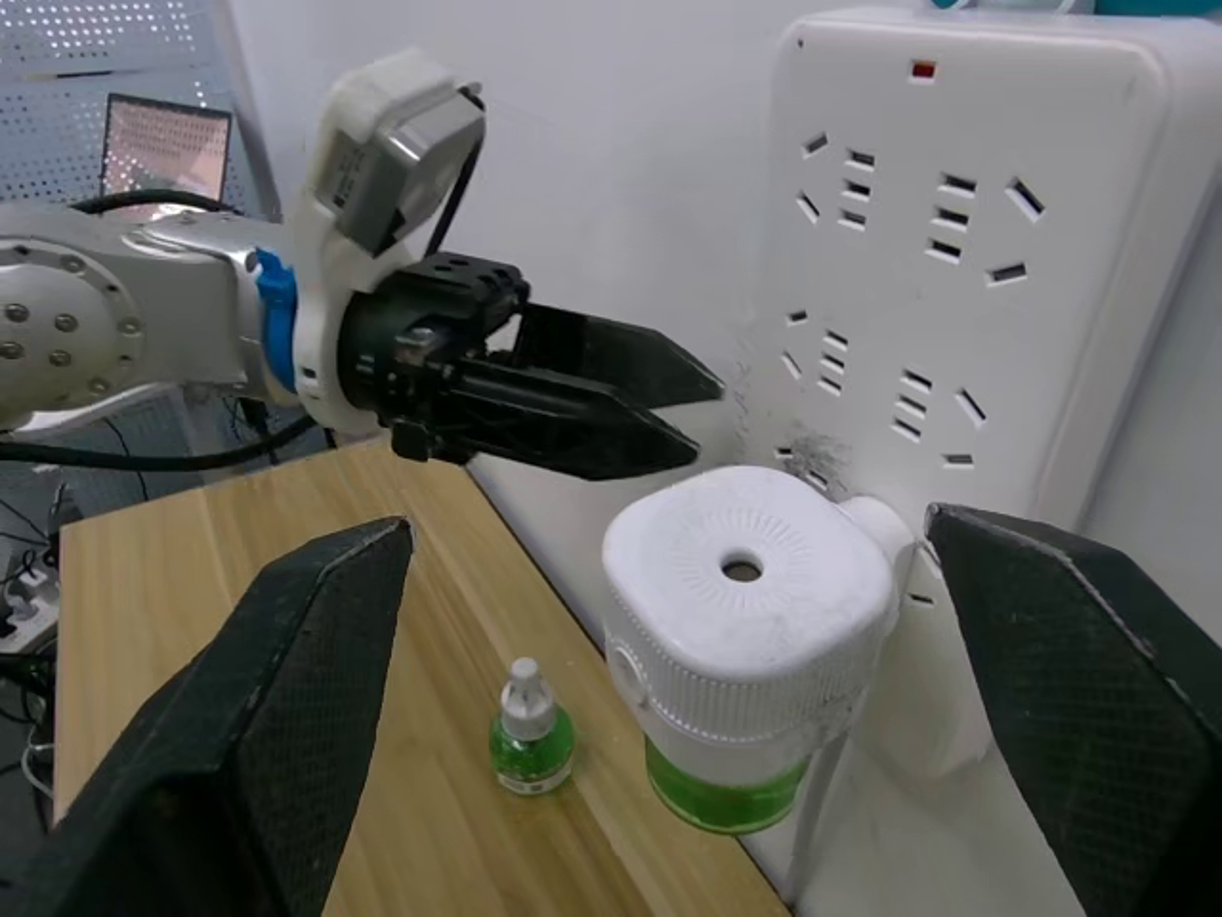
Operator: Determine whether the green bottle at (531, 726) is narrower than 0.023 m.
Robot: no
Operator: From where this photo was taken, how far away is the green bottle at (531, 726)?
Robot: 13.9 in
